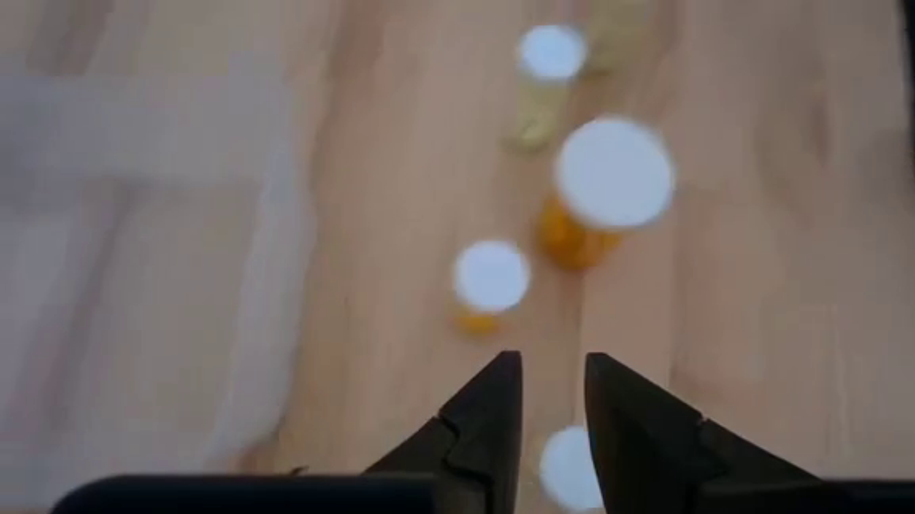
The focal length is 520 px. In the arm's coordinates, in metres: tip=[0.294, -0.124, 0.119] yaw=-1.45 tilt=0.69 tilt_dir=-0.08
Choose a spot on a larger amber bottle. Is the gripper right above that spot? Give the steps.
Larger amber bottle: at (611, 178)
Spot straight below the gripper: (488, 425)
Gap right in the picture ≈ 0.038 m
Gap up in the picture ≈ 0.088 m
Picture right, in the arm's axes = (cos(yaw), sin(yaw)) = (cos(-1.45), sin(-1.45)) = (0.121, -0.993)
Picture up, in the arm's axes = (-sin(yaw), cos(yaw)) = (0.993, 0.121)
Move = gap right × picture right + gap up × picture up = 0.038 × (0.121, -0.993) + 0.088 × (0.993, 0.121) = (0.092, -0.027) m
New position = tip + move = (0.294, -0.124) + (0.092, -0.027) = (0.386, -0.151) m
Distance to move = √(0.092² + (-0.027)²) = 0.096 m
Lined up (within 0.02 m)? 0.096 ≥ 0.02, so no
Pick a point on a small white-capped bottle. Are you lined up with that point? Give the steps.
Small white-capped bottle: at (570, 467)
Spot straight below the gripper: (488, 425)
Gap right in the picture ≈ 0.035 m
Gap up in the picture ≈ -0.018 m
Picture right, in the arm's axes = (cos(yaw), sin(yaw)) = (cos(-1.45), sin(-1.45)) = (0.121, -0.993)
Picture up, in the arm's axes = (-sin(yaw), cos(yaw)) = (0.993, 0.121)
Move = gap right × picture right + gap up × picture up = 0.035 × (0.121, -0.993) + (-0.018) × (0.993, 0.121) = (-0.014, -0.037) m
New position = tip + move = (0.294, -0.124) + (-0.014, -0.037) = (0.280, -0.161) m
Distance to move = √((-0.014)² + (-0.037)²) = 0.040 m
Lined up (within 0.02 m)? 0.040 ≥ 0.02, so no
